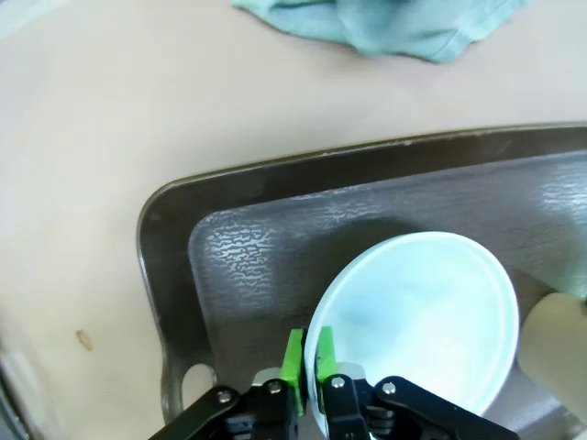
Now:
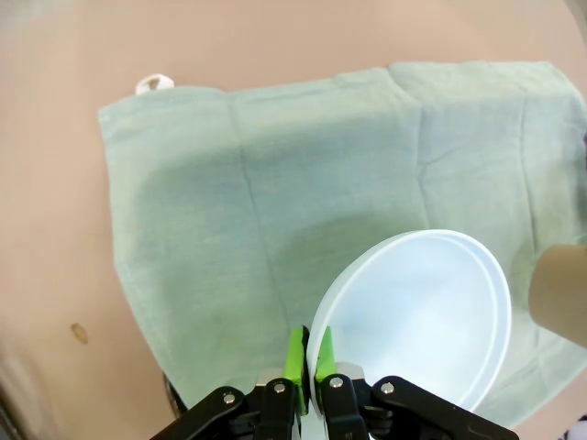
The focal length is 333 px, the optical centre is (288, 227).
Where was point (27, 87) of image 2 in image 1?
[42, 81]
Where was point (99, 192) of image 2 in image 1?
[110, 198]
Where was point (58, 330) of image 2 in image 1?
[64, 334]
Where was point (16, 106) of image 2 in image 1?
[30, 101]
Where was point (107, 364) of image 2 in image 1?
[112, 373]
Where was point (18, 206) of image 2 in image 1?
[29, 206]
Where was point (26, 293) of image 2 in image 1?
[33, 294]
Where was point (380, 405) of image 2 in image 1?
on the gripper
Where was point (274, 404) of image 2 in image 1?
on the gripper
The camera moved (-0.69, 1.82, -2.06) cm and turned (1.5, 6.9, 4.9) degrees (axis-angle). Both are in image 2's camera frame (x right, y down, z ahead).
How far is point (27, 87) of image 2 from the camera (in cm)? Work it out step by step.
In image 1: (42, 81)
Lens distortion: too large to triangulate
Depth by eye ≈ 15.1 cm
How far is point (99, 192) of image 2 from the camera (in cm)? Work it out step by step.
In image 1: (110, 198)
Lens distortion: too large to triangulate
Depth by eye ≈ 17.1 cm
